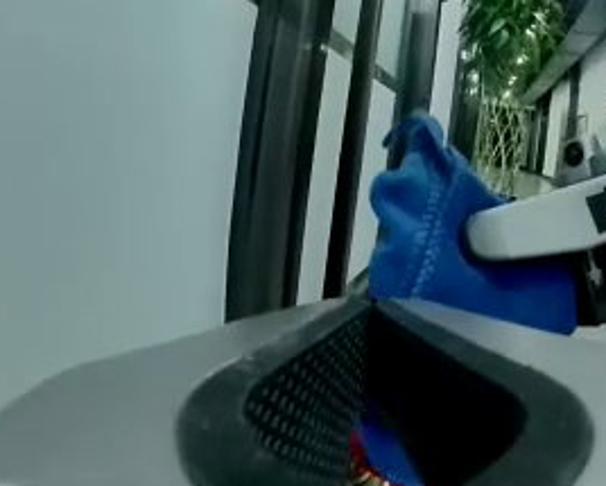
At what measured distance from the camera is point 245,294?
48.9 cm

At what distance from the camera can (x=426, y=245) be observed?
0.150m

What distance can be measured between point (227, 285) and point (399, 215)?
0.389 metres

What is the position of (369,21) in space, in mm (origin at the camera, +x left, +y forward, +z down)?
(-115, 532, -408)

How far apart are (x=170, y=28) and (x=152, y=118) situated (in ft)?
0.316

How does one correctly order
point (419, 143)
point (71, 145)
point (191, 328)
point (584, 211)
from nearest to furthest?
point (584, 211) → point (419, 143) → point (71, 145) → point (191, 328)

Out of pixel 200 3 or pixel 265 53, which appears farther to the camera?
pixel 265 53

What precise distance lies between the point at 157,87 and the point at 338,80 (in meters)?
0.447

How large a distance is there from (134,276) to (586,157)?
0.417 meters

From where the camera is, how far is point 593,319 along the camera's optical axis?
6.53 inches

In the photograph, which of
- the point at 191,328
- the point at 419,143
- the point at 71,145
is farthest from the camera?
the point at 191,328

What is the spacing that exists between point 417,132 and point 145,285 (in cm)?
33.3

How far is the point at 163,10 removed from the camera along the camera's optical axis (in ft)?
0.935

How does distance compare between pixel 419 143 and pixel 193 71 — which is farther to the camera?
pixel 193 71

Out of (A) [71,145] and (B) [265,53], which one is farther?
(B) [265,53]

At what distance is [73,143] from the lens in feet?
0.874

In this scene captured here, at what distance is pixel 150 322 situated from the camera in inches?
15.75

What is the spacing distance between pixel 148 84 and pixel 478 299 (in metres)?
0.336

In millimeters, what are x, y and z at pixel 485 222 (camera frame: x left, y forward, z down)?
(-84, 147, -6)

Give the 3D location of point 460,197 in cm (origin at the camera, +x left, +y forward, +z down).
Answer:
(-7.5, 15.2, -1.9)

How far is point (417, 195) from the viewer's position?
0.157 metres

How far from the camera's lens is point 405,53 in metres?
1.039

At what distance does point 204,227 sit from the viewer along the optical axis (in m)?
0.443
